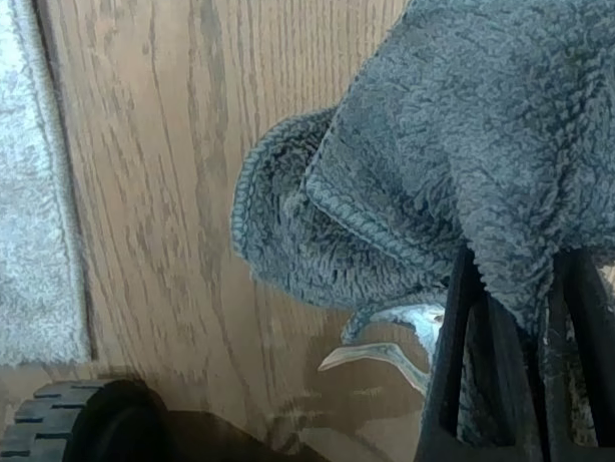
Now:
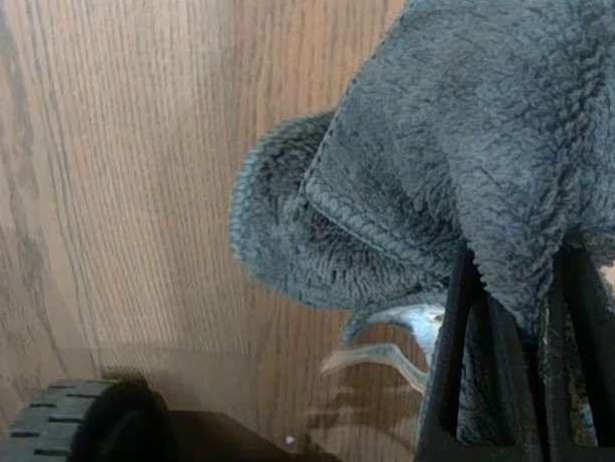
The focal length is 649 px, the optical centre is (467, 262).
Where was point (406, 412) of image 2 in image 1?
hidden
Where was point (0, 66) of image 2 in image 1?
[202, 47]
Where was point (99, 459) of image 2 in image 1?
on the gripper
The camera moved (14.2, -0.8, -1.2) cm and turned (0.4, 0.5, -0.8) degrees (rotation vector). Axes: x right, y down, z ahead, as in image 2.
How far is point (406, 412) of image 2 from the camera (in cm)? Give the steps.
In image 1: hidden, so can't triangulate
Depth by eye ≈ 53.9 cm
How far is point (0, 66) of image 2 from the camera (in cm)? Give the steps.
In image 1: (202, 47)
Lens distortion: small
With the camera's turn undone = (202, 47) rotated by (-0.4, -0.5, 0.8) degrees = (199, 48)
Parallax in x = 199 − 0 = 199 px
Pixels from centre = 199 − 467 = -268 px
Depth = (focal length × move right − pixels from centre × move ahead) / parallax = (649 × 14.2 − (-268) × (-1.2)) / 199 = (9215.8 − 321.6) / 199 = 8894.2 / 199 = 44.7 cm
